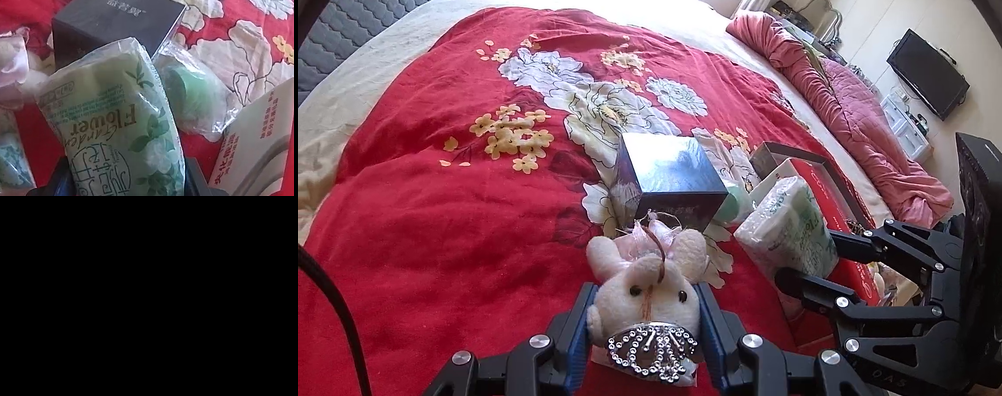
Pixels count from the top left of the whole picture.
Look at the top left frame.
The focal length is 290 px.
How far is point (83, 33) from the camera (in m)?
0.184
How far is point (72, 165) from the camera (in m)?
0.107
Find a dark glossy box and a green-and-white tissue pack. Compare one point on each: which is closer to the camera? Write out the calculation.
Dark glossy box: at (117, 22), depth ≈ 19.2 cm
Green-and-white tissue pack: at (122, 134), depth ≈ 10.4 cm
Comparison: 10.4 < 19.2
Closer to the camera: green-and-white tissue pack
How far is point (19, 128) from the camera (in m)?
0.209
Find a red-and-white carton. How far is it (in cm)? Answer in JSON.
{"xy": [286, 153], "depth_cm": 13.7}
